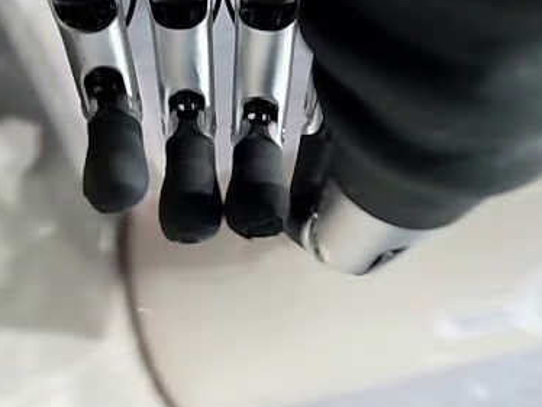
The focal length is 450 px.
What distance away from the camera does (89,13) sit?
0.364 feet

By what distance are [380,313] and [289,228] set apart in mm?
64

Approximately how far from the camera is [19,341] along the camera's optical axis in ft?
0.358

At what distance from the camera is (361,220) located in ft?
0.307

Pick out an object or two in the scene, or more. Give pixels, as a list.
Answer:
- mug (386, 319)

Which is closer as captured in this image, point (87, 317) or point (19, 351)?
point (19, 351)

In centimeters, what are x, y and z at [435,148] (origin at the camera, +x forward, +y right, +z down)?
(6.6, 2.3, -0.8)

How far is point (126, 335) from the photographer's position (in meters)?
0.171

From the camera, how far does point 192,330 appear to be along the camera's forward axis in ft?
0.592

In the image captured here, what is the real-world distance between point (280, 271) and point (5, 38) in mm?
126

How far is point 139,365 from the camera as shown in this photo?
177 millimetres

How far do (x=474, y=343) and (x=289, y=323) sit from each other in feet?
0.217

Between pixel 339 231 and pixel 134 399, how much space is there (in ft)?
0.360

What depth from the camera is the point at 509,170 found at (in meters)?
0.066

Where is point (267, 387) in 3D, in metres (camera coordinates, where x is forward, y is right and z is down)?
(0.182, -0.002, 0.072)

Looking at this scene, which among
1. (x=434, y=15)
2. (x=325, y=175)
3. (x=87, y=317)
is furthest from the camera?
(x=87, y=317)

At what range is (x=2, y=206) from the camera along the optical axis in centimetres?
11.6

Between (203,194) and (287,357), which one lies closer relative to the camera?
(203,194)
